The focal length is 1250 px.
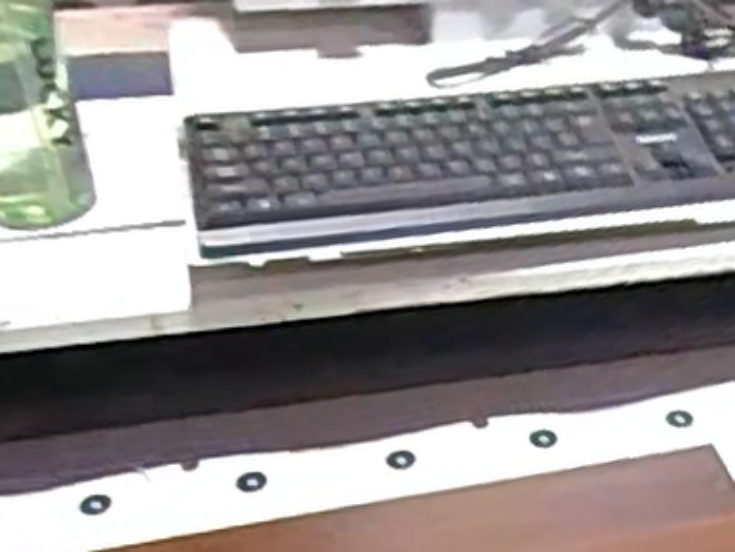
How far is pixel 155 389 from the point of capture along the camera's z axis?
2.902 feet

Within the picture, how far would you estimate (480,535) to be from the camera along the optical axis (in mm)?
674

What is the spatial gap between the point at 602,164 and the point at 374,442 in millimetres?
249

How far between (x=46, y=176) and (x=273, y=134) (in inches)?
7.70

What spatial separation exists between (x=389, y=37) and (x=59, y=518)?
44.7 cm

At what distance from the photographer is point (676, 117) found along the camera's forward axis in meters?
0.86

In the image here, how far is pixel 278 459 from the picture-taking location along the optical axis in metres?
0.88

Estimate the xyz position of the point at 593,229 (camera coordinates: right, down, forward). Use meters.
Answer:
(0.151, -0.031, 0.827)

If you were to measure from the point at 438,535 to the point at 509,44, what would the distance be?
440 mm

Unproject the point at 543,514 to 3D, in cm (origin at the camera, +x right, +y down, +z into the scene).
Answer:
(9.7, 13.2, 67.6)

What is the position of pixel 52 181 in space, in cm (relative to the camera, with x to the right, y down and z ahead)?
(-23.0, -6.9, 97.0)

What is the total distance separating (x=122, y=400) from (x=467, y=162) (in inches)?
11.28

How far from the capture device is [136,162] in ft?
3.46

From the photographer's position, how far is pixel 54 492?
858mm

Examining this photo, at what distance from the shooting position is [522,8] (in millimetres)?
954

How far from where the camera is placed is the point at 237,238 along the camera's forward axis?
32.15 inches

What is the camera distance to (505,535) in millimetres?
669
